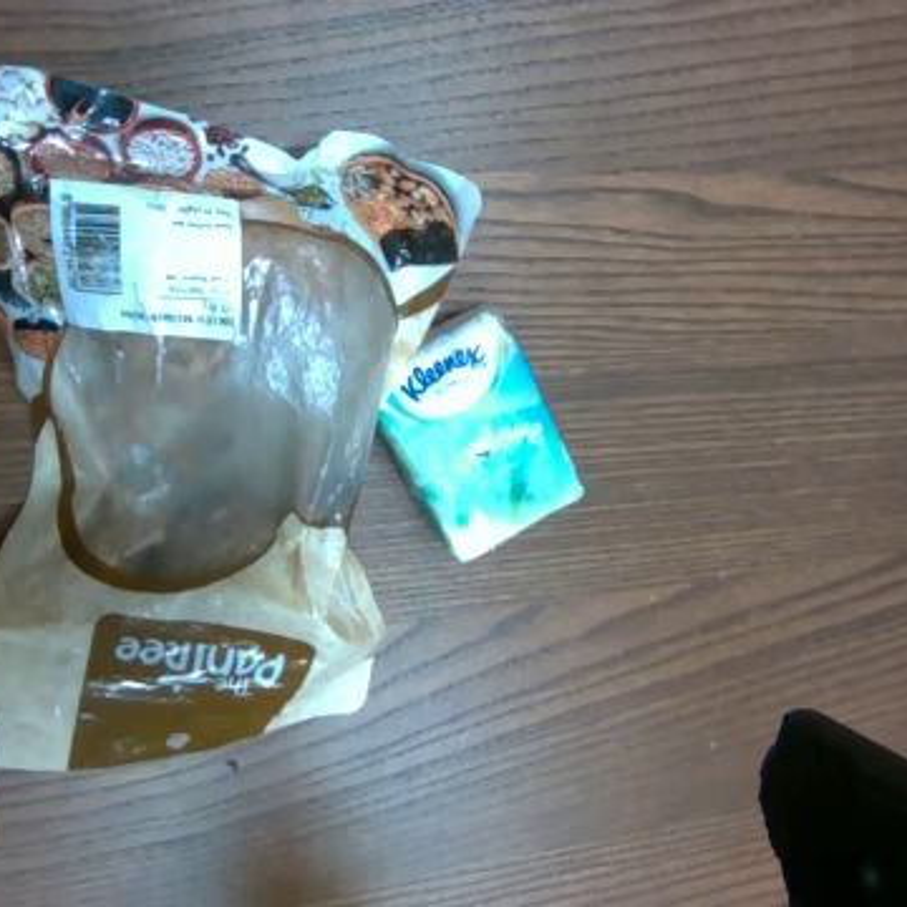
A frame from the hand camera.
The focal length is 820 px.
<question>The gripper needs to line up with the snack bag at column 212, row 273; what side-to-side move does that take?</question>
<answer>left: 43 mm</answer>
<question>Is the Kleenex tissue pack right of the gripper or left of it?</question>
<answer>right</answer>
<question>Is the snack bag at column 212, row 273 still farther away than 290 mm along the line the tool tip is pointing? True or false?</question>
<answer>false</answer>
<question>Given the gripper's current pointing direction, how far ahead of the fingertips is the Kleenex tissue pack?</question>
<answer>180 mm</answer>
<question>Self-check: in my camera frame, up or down to aim at the snack bag at column 212, row 273?</question>
<answer>up</answer>
